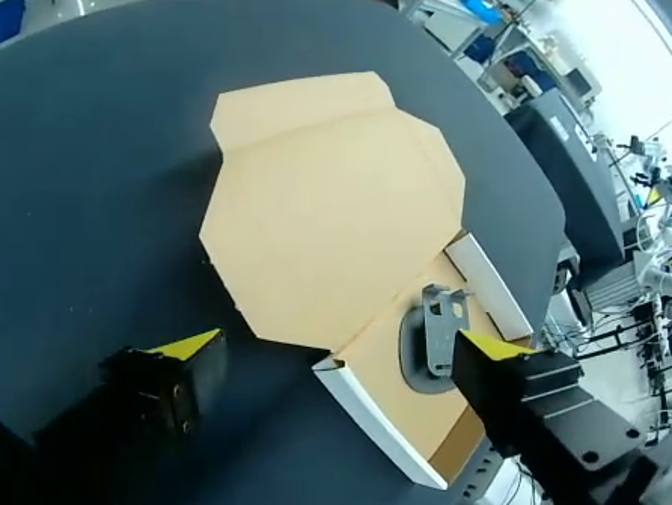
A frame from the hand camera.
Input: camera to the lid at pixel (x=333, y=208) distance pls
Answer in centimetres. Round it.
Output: 21
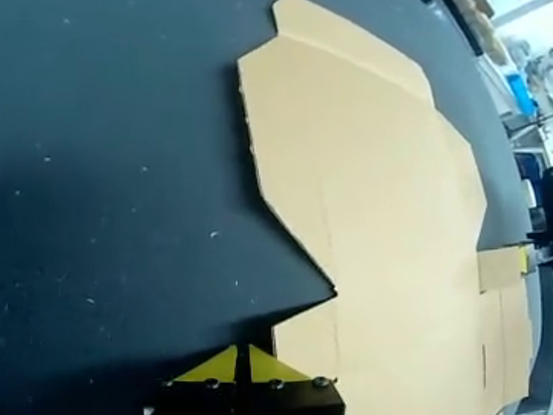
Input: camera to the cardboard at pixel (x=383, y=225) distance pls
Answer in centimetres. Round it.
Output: 17
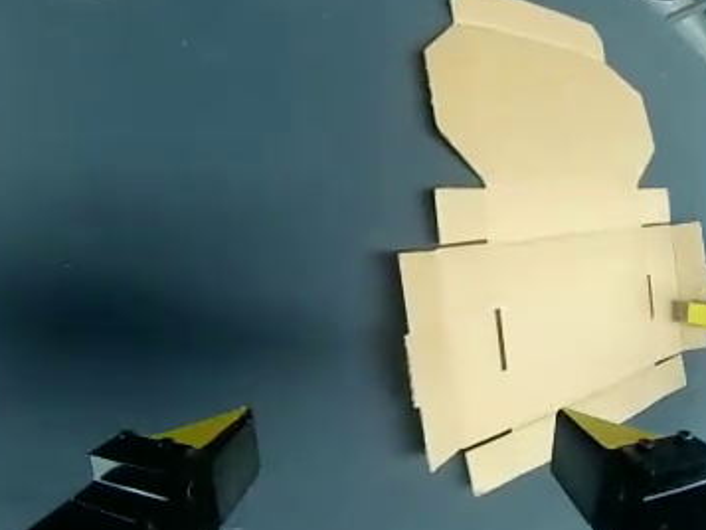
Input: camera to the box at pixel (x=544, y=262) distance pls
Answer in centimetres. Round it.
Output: 29
